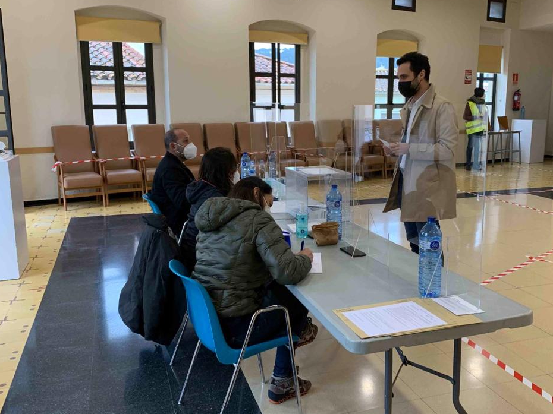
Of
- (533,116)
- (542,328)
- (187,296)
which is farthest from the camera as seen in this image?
(533,116)

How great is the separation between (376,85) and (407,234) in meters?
8.28

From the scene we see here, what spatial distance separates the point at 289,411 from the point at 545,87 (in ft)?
39.4

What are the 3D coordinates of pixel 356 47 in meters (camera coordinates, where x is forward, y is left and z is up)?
(9.42, -1.48, 2.95)

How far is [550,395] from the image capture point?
250 centimetres

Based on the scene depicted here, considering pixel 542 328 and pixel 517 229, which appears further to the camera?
pixel 517 229

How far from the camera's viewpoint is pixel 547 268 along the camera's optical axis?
14.4 feet

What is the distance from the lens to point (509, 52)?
11211 mm

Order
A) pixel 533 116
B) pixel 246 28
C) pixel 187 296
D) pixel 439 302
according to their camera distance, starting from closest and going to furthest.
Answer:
pixel 439 302, pixel 187 296, pixel 246 28, pixel 533 116

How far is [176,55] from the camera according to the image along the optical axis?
8.08 m

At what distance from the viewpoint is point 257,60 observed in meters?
9.30

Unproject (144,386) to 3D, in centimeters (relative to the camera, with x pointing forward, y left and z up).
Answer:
(270, 68, -92)

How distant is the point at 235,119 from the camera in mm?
8655

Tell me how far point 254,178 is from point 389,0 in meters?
8.33

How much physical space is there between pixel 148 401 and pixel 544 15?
37.1 ft

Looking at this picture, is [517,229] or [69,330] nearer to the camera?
[69,330]

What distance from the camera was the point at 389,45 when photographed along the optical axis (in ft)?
32.7

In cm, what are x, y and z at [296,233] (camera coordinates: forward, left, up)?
(289, -11, -15)

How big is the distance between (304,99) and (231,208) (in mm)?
7701

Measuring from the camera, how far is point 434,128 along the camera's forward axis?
2.33 m

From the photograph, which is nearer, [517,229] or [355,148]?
[355,148]

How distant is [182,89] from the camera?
821 cm

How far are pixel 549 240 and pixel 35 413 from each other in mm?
4965
